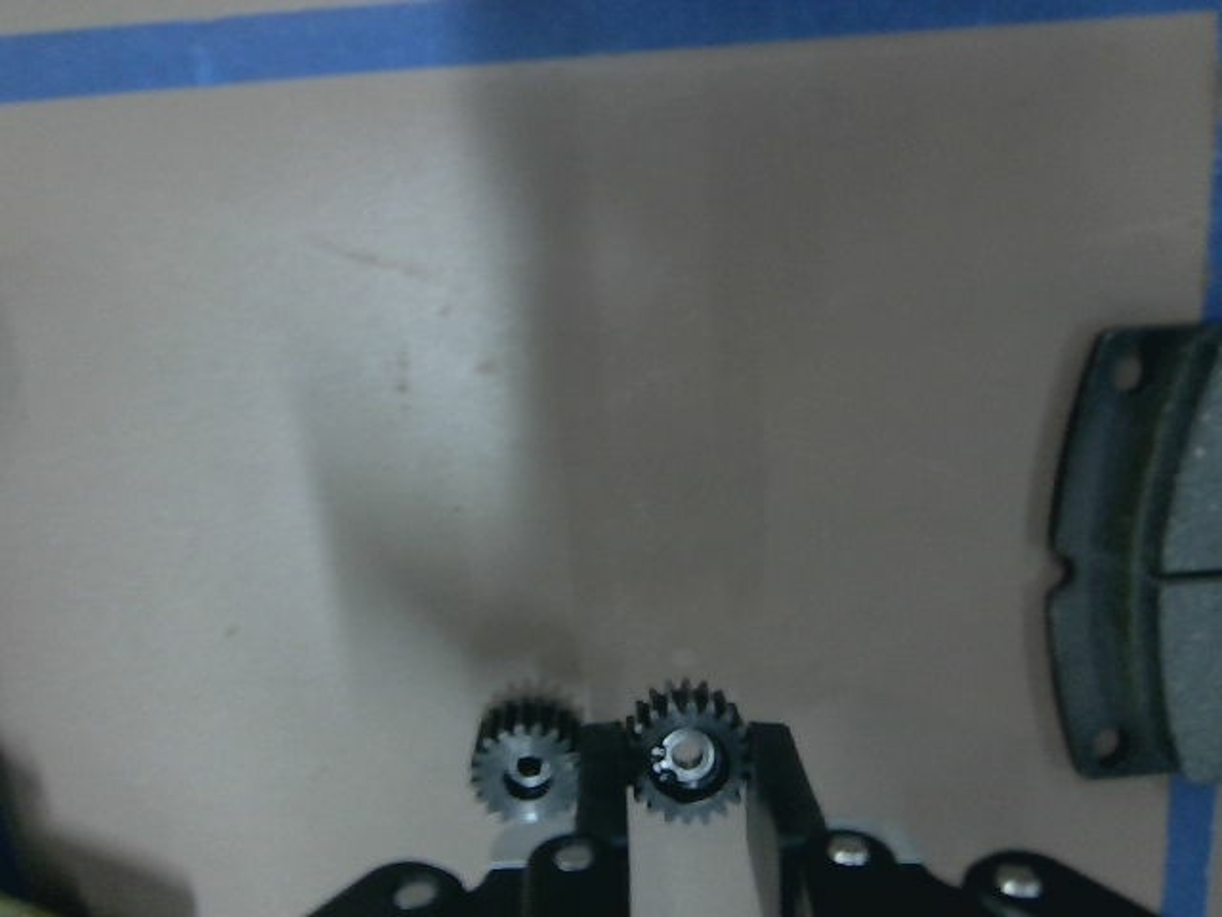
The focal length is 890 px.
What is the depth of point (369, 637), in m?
0.17
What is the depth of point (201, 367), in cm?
15.2
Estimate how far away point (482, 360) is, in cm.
15.3
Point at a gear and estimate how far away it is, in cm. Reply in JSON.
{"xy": [690, 734], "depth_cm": 14.8}
